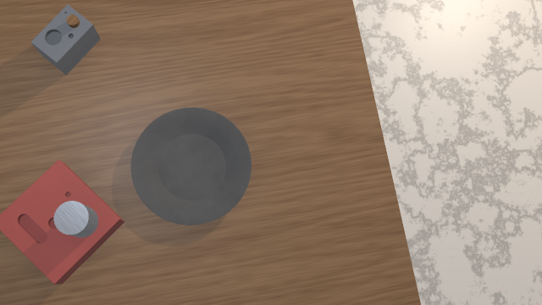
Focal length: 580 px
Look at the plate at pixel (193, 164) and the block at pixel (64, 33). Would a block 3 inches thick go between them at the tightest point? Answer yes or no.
Yes

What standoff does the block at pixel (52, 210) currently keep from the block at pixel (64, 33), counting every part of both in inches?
6

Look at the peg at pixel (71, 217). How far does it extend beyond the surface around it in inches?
3

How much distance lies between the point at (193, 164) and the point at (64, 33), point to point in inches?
12

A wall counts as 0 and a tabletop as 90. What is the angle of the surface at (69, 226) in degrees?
90

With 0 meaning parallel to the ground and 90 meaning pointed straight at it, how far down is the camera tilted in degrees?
77

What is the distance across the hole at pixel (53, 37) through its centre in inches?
1

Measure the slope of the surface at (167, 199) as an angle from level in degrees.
21

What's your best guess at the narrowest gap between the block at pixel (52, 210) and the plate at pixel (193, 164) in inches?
2

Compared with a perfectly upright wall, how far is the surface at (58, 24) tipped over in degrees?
89

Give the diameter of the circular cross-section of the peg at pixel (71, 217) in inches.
2

